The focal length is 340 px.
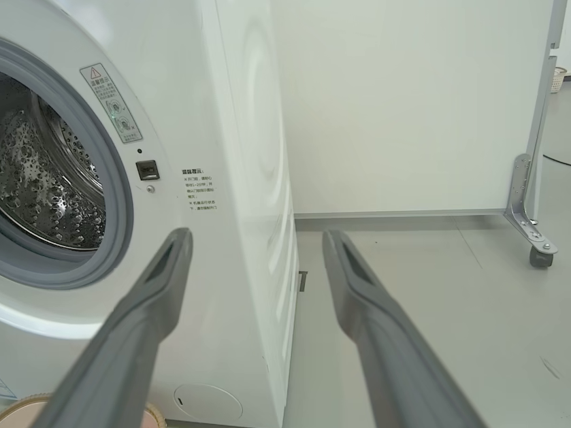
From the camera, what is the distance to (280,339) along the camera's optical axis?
51.7cm

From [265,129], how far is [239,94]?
0.414 feet

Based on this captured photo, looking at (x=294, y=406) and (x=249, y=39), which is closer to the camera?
(x=249, y=39)

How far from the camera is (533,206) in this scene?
915 millimetres

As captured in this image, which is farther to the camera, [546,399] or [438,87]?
[438,87]

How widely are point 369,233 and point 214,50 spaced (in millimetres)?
834

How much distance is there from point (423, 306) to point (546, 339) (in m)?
0.21

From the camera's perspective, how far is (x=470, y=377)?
23.54 inches

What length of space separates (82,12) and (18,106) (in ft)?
1.47

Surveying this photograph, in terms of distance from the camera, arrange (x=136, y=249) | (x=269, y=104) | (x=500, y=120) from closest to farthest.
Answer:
1. (x=136, y=249)
2. (x=269, y=104)
3. (x=500, y=120)

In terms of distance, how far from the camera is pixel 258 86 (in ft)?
1.35

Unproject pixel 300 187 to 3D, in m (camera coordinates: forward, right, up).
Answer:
(0.951, 0.039, 0.075)

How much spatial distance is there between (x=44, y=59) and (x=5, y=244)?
30.1 cm

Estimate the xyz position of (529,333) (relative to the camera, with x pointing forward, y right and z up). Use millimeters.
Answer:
(667, 448, -220)

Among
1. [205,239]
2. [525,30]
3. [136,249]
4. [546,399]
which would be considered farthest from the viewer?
[525,30]

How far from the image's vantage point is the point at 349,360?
2.078 feet

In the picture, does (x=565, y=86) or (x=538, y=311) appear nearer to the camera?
(x=538, y=311)

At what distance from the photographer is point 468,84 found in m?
0.77

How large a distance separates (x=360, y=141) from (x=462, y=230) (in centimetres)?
39.4

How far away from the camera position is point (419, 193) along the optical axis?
0.93 meters

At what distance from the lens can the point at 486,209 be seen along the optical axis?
933mm

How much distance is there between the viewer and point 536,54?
28.42 inches

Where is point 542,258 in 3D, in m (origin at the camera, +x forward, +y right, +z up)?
(0.803, 0.569, -0.098)
